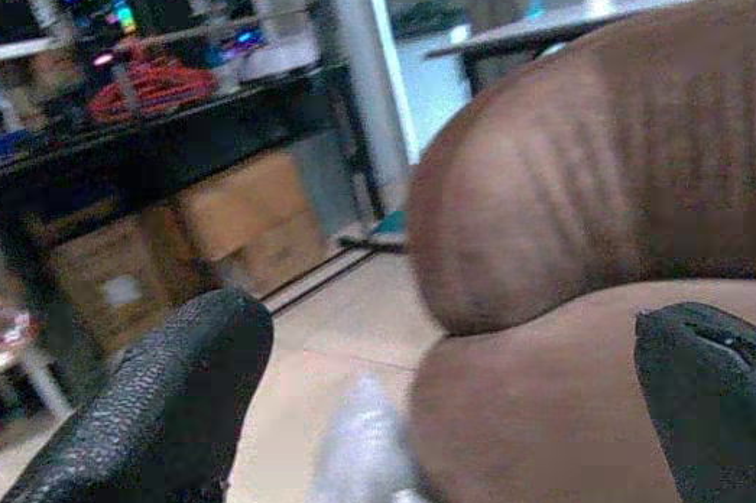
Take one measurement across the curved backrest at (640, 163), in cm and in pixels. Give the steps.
Actual span ≈ 37.4 cm
Edges: (622, 22), (655, 278)
Apparent span = sqrt((655 - 622)^2 + (278 - 22)^2) = 258 px
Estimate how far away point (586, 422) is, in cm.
56.6
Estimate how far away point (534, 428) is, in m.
0.585
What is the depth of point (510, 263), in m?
0.787
